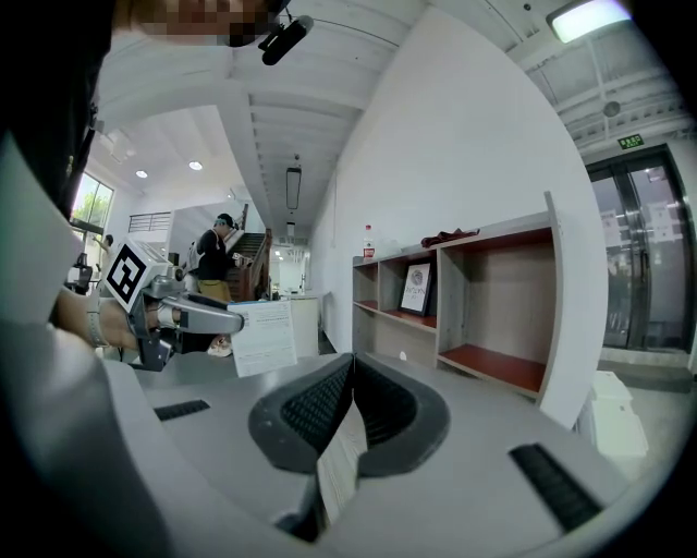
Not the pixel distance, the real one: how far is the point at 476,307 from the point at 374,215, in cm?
80 cm.

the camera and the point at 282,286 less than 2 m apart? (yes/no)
No.

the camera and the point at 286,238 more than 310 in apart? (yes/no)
No.

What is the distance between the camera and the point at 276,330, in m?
0.19 m.

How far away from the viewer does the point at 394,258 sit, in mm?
600 mm.

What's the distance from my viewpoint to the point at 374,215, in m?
1.01 m.

